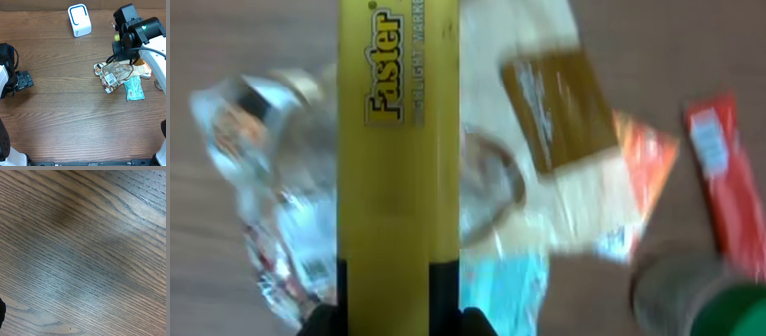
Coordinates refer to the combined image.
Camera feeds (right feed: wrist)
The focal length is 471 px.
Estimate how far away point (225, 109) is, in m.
0.26
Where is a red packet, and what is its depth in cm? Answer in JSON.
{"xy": [730, 184], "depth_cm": 29.4}
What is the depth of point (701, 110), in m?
0.29
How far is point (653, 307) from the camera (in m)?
0.28
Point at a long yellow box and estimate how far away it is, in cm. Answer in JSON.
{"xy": [398, 119], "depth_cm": 8.5}
